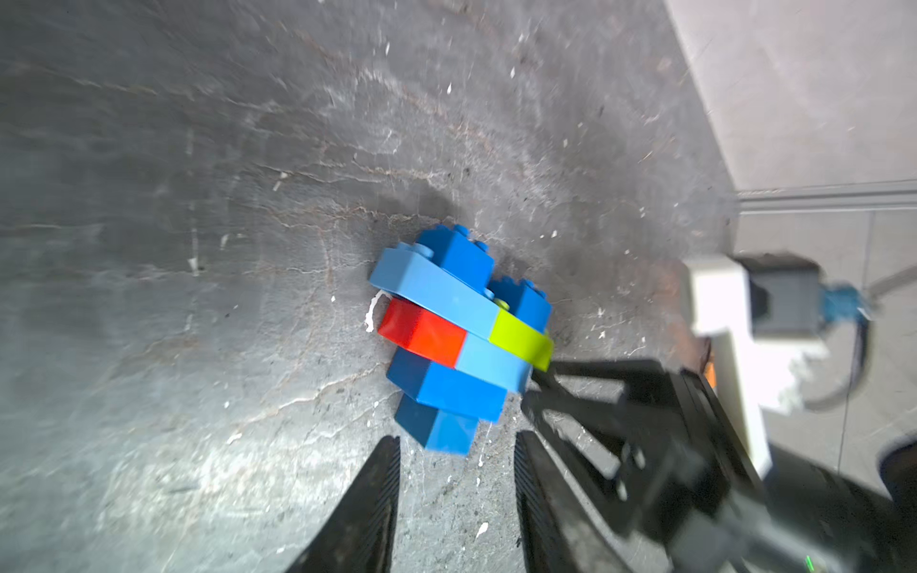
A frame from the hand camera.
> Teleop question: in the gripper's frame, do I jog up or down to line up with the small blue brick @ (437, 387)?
down
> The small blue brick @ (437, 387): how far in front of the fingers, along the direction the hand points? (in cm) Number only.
5.5
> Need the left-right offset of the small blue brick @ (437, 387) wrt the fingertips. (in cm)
left by 0.9
